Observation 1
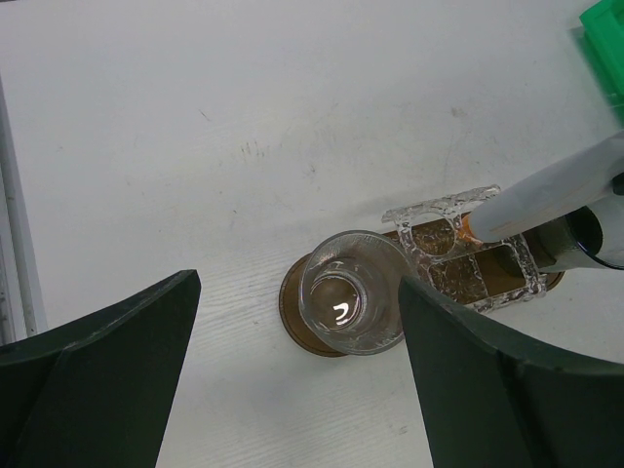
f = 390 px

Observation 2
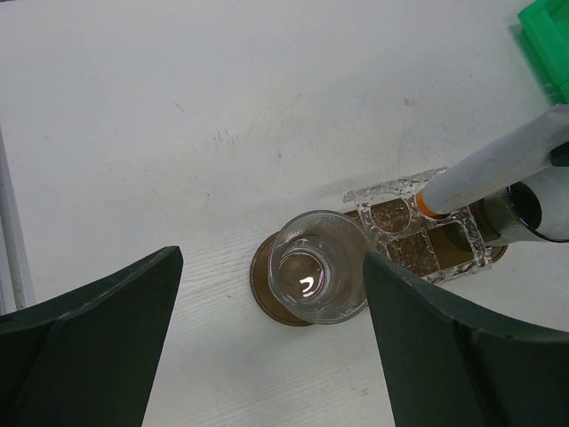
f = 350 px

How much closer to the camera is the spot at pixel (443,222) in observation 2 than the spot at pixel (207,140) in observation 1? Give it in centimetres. 10.5
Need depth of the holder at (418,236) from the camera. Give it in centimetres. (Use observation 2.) 30.5
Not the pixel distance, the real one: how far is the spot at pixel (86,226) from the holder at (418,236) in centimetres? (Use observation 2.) 33.4
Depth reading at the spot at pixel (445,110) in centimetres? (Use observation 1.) 45.7
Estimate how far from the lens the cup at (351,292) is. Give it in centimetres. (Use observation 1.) 33.4
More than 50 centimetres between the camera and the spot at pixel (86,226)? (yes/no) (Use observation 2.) No
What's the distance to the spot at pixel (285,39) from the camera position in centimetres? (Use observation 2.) 46.0
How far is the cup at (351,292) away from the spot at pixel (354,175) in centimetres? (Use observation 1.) 14.7
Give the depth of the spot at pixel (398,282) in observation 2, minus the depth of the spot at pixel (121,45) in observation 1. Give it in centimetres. -32.3
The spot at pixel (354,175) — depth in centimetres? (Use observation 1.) 42.2
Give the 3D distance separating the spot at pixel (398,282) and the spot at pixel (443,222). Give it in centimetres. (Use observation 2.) 22.9
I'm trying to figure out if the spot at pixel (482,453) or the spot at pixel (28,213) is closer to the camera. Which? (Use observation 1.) spot at pixel (482,453)
